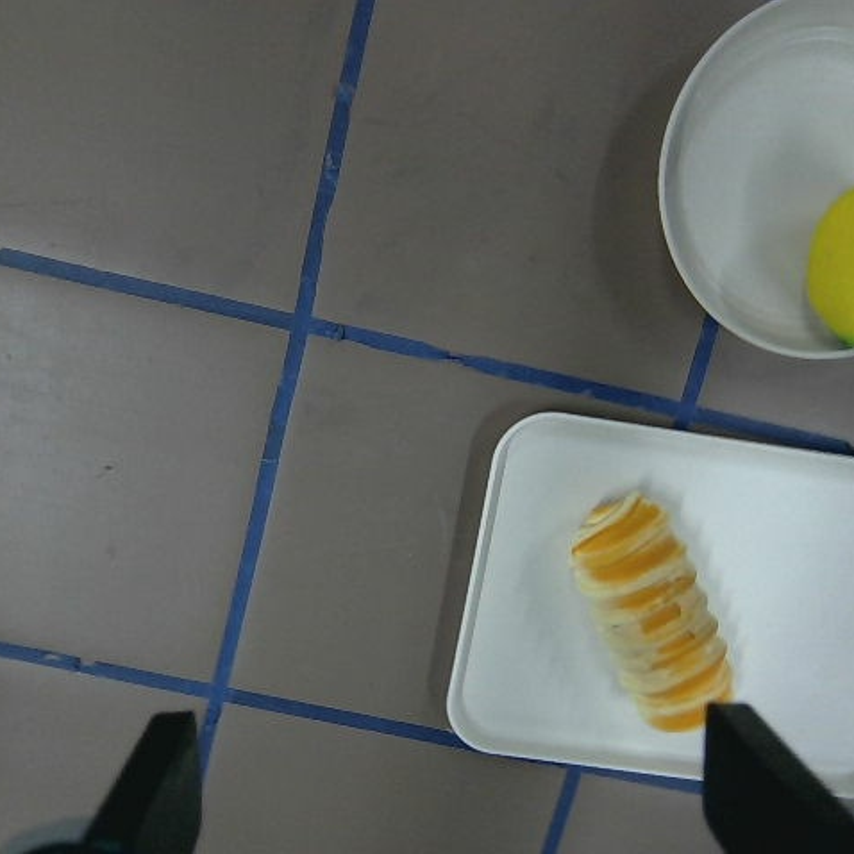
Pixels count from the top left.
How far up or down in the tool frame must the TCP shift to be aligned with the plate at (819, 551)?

Down by 60 mm.

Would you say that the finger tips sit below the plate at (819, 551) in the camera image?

Yes.

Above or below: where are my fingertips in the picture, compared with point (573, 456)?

Below.

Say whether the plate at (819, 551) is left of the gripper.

No.

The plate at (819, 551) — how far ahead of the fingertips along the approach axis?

About 353 mm.

